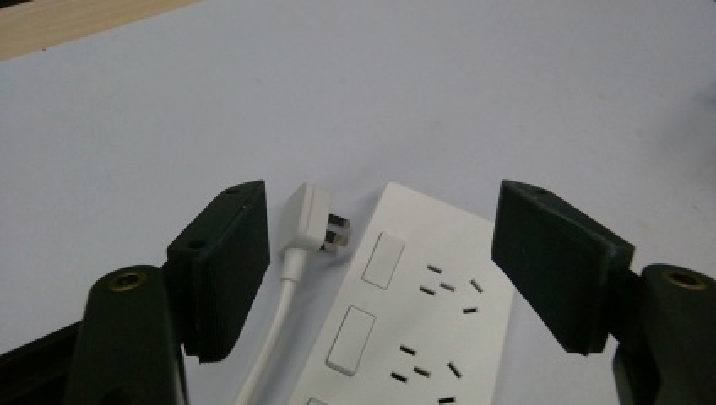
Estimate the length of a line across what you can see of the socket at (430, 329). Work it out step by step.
Real span: about 8.3 cm
Opposite edges: (339, 292), (498, 357)
Span in pixels = sqrt((498 - 339)^2 + (357 - 292)^2) = 172 px
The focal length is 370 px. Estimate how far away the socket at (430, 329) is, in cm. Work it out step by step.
Depth = focal length * real span / span in pixels = 370 * 8.3 / 172 = 17.9 cm
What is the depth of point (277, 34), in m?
0.309
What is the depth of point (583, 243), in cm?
7.6
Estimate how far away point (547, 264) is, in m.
0.086
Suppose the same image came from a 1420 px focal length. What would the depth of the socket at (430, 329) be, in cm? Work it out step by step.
Depth = focal length * real span / span in pixels = 1420 * 8.3 / 172 = 68.5 cm
